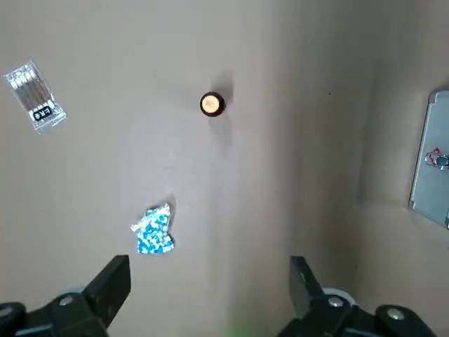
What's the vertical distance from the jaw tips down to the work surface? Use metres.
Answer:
0.439 m
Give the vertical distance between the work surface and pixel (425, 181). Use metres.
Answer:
0.046 m
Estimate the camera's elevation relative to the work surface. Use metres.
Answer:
0.580 m
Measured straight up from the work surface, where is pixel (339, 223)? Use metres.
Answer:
0.000 m
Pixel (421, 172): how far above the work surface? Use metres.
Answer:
0.029 m
